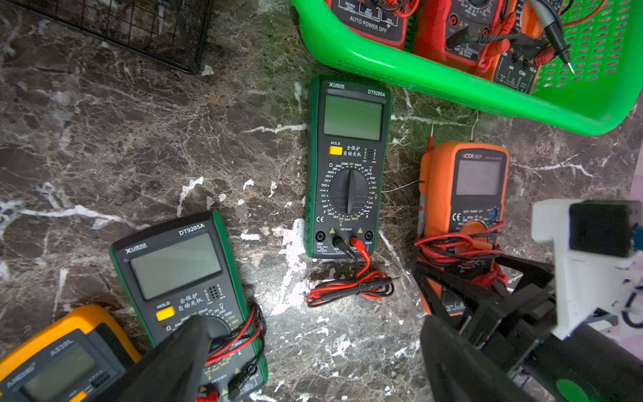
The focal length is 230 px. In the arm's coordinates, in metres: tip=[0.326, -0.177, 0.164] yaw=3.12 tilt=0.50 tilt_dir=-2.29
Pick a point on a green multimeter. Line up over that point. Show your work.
Green multimeter: at (175, 267)
Where the gripper would land: (266, 238)
Offset right in the image: about -0.080 m
Offset up in the image: about -0.011 m
Image right, in the arm's axes = (cos(yaw), sin(yaw)) = (cos(3.12), sin(3.12)) = (-1.000, 0.022)
Image up, in the arm's axes = (-sin(yaw), cos(yaw)) = (-0.022, -1.000)
Move = offset right * image right + offset up * image up = -0.080 * (-1.000, 0.022) + (-0.011) * (-0.022, -1.000) = (0.080, 0.009) m
New position = tip + move = (0.326, -0.177) + (0.080, 0.009) = (0.406, -0.168) m
Distance to move = sqrt(0.080^2 + 0.009^2) = 0.081 m
Lined up to begin with (within 0.02 m)? 0.081 >= 0.02, so no
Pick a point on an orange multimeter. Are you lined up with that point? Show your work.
Orange multimeter: at (463, 169)
Where the gripper would land: (266, 238)
Offset right in the image: about 0.185 m
Offset up in the image: about 0.066 m
Image right, in the arm's axes = (cos(yaw), sin(yaw)) = (cos(3.12), sin(3.12)) = (-1.000, 0.022)
Image up, in the arm's axes = (-sin(yaw), cos(yaw)) = (-0.022, -1.000)
Move = offset right * image right + offset up * image up = 0.185 * (-1.000, 0.022) + 0.066 * (-0.022, -1.000) = (-0.186, -0.062) m
New position = tip + move = (0.326, -0.177) + (-0.186, -0.062) = (0.140, -0.239) m
Distance to move = sqrt((-0.186)^2 + (-0.062)^2) = 0.196 m
Lined up (within 0.02 m)? 0.196 >= 0.02, so no
